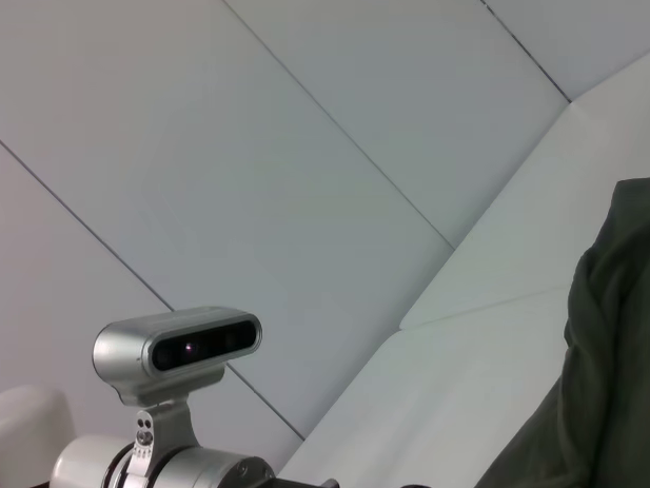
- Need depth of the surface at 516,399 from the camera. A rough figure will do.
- about 52 cm
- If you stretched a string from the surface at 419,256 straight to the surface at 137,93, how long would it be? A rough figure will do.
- about 47 cm
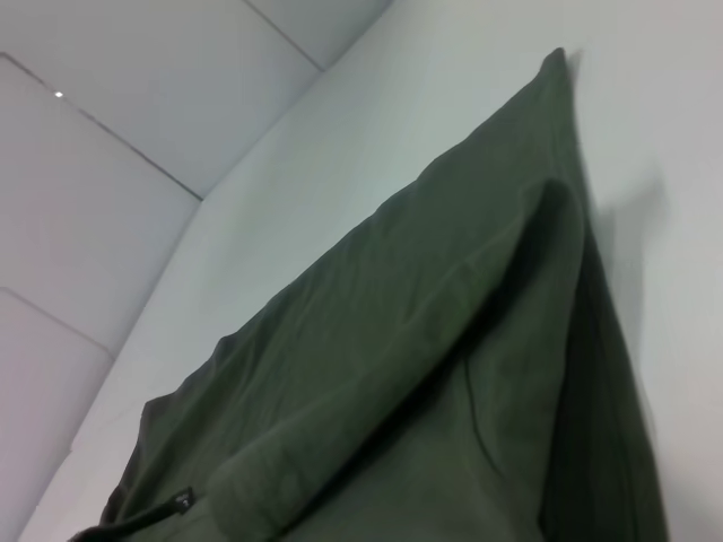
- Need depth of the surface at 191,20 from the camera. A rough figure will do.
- about 112 cm
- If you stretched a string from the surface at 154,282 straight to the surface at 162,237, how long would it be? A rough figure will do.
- about 10 cm
